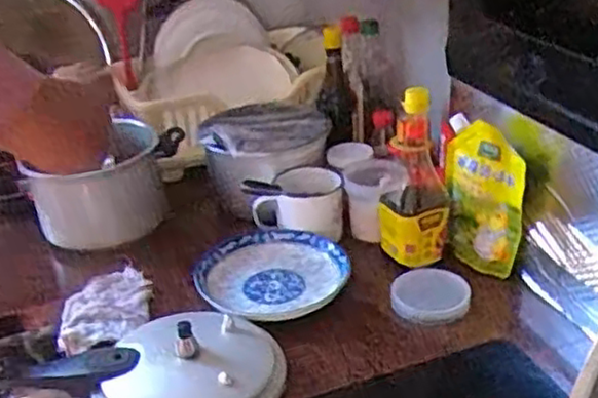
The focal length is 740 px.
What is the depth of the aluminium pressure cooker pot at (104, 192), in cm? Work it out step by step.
Opposite edges: (22, 184), (164, 185)
Physical size: about 22.4 cm
Size in the image = sqrt((164 - 22)^2 + (185 - 184)^2) = 142 px
Distance = focal length * physical size / size in the image = 740 * 22.4 / 142 = 116.7 cm
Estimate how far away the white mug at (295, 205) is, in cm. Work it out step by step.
Opposite edges: (251, 205), (343, 204)
Physical size: about 14.1 cm
Size in the image = sqrt((343 - 251)^2 + (205 - 204)^2) = 92 px
Distance = focal length * physical size / size in the image = 740 * 14.1 / 92 = 113.4 cm
